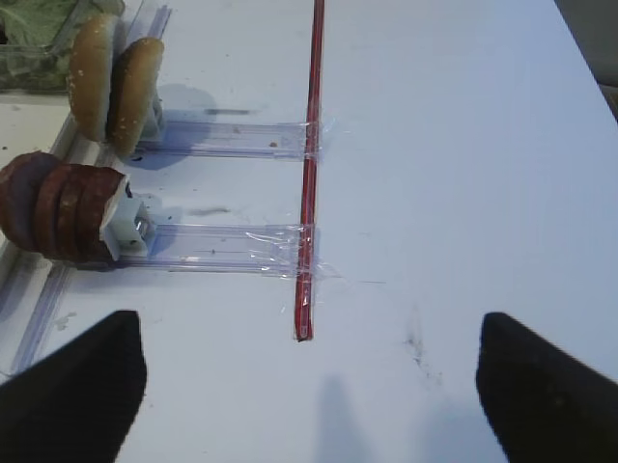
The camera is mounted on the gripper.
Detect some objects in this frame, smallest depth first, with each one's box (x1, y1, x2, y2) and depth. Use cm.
- brown burger patty: [0, 151, 61, 252]; 27.6 cm
- brown burger patty: [34, 164, 74, 259]; 28.2 cm
- brown burger patty: [56, 165, 98, 261]; 28.9 cm
- brown burger patty: [77, 168, 125, 260]; 29.9 cm
- red strip: [295, 0, 324, 341]; 30.4 cm
- clear plastic rail: [70, 225, 303, 277]; 33.7 cm
- clear plastic rail: [98, 121, 310, 165]; 40.2 cm
- clear plastic container: [0, 0, 126, 94]; 40.5 cm
- green lettuce: [0, 0, 76, 46]; 43.9 cm

